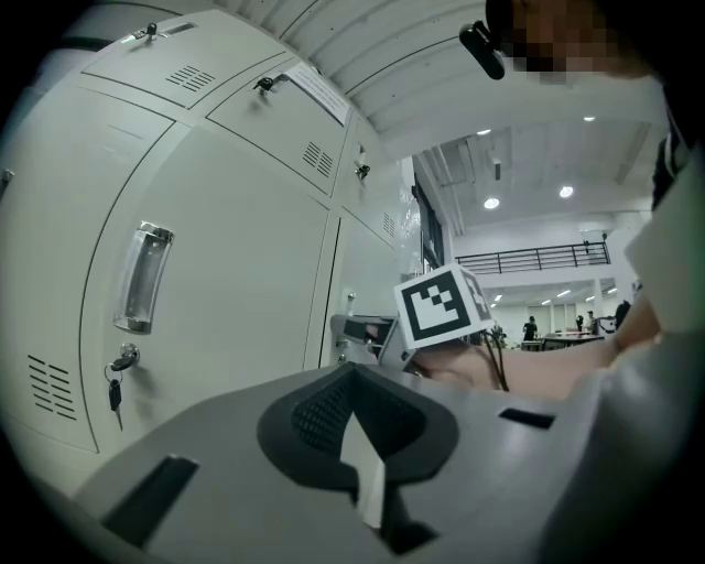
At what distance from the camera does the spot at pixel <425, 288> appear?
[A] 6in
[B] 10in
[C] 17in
[A] 6in
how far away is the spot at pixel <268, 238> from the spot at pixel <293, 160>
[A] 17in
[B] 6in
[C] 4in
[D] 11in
[B] 6in
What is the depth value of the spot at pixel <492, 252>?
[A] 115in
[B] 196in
[B] 196in
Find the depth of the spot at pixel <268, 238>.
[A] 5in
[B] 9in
[B] 9in
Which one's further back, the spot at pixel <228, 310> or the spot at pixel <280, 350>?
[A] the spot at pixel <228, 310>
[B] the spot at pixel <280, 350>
[B] the spot at pixel <280, 350>
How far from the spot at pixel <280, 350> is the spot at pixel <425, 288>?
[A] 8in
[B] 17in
[A] 8in
